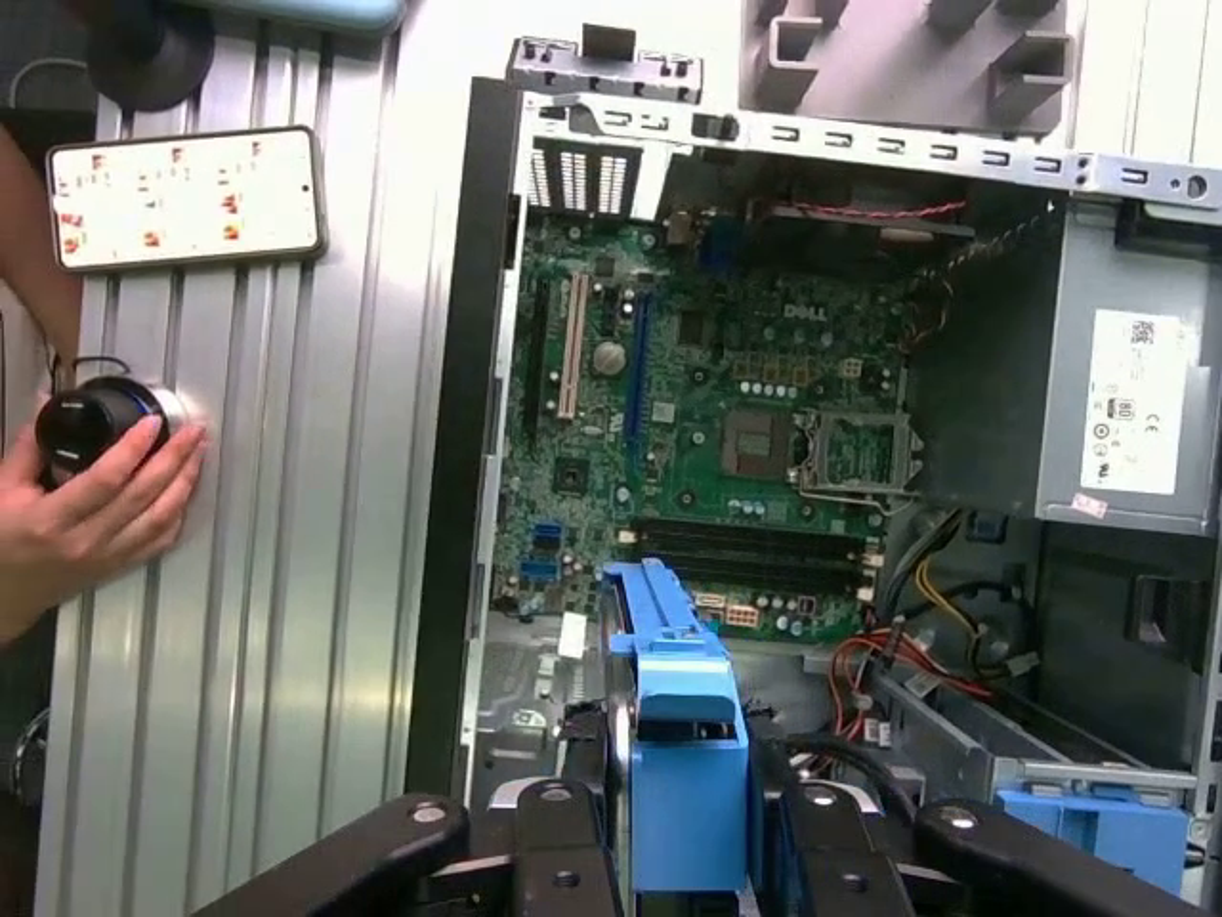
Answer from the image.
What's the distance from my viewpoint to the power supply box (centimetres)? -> 32.4 cm
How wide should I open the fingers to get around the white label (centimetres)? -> 4.3 cm
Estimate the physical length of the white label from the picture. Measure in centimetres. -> 7.8 cm
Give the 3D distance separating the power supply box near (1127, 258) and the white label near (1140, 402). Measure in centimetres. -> 6.2 cm
